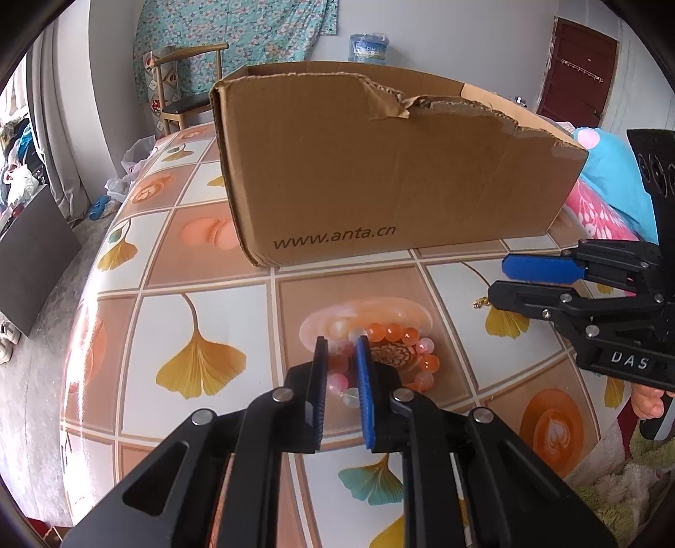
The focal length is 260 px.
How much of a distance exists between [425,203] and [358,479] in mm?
149

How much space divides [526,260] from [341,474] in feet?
0.522

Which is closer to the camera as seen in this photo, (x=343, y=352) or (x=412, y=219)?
(x=343, y=352)

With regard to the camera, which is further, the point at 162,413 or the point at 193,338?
the point at 193,338

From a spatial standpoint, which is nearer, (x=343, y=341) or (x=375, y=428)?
(x=375, y=428)

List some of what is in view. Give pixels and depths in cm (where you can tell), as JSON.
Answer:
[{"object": "box", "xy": [380, 169], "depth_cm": 11.7}, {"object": "bracelet", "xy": [405, 358]}, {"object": "table", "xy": [203, 295], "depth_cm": 14.2}]

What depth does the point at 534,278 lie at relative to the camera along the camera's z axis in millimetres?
132

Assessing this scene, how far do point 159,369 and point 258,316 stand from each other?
0.212 feet

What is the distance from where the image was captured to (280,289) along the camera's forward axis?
0.488 ft

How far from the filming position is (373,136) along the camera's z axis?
0.333ft

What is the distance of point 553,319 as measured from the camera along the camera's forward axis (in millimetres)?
94

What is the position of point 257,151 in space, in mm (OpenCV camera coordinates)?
(-33, -56, 96)

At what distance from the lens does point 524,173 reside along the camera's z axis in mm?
135

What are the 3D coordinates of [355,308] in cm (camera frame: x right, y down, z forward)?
(1.0, 1.4, 14.3)

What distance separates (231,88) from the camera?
71mm

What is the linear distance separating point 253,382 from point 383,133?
0.130 m

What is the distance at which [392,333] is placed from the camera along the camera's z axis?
0.129 metres

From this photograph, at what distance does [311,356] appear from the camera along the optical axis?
0.409 feet
